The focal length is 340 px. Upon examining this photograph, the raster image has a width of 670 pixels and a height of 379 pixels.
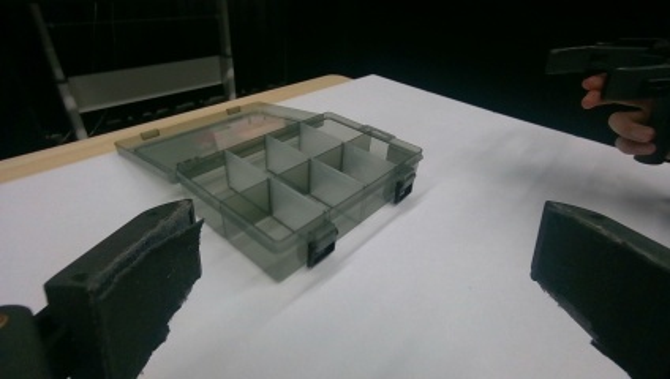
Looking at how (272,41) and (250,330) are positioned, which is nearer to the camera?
(250,330)

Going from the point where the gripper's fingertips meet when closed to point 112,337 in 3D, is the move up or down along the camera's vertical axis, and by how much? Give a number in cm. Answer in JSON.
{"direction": "down", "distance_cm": 1.8}

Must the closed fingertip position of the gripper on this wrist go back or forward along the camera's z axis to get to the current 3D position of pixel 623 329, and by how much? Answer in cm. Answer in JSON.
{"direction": "back", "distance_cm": 4.4}

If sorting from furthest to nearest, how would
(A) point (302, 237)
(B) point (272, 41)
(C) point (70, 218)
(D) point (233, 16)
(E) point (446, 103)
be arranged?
(B) point (272, 41)
(D) point (233, 16)
(E) point (446, 103)
(C) point (70, 218)
(A) point (302, 237)

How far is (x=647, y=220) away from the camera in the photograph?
349mm

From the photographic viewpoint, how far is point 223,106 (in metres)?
0.562

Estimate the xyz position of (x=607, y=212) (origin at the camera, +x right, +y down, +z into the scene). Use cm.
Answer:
(28.8, 2.5, 35.6)

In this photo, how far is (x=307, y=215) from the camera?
10.60 inches

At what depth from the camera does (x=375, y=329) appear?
22.2 centimetres

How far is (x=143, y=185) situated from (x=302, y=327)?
21.6 cm

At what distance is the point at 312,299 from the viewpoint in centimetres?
23.7

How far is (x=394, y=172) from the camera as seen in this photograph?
0.310 m

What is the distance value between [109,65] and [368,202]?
1892 millimetres

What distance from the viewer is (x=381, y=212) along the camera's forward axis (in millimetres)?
324

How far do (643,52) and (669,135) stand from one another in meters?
0.080

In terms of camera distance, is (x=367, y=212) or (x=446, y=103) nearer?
(x=367, y=212)

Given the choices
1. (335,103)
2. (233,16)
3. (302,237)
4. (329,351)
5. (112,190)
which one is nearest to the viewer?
(329,351)

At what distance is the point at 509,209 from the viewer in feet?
1.131

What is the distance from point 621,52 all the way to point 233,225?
38.4 centimetres

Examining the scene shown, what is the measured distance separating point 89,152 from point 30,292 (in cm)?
19.7

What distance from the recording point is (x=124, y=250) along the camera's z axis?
6.1 centimetres

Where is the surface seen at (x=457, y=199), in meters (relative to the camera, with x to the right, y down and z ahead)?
(0.127, 0.011, 0.351)

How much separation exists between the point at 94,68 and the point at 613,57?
6.550 feet

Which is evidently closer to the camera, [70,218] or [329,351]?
[329,351]

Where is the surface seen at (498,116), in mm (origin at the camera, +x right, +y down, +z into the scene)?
(271, -119, 559)

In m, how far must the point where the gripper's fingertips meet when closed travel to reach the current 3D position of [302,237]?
0.126

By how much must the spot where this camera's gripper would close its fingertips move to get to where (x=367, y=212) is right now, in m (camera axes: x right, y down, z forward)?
(0.020, 0.015, 0.195)
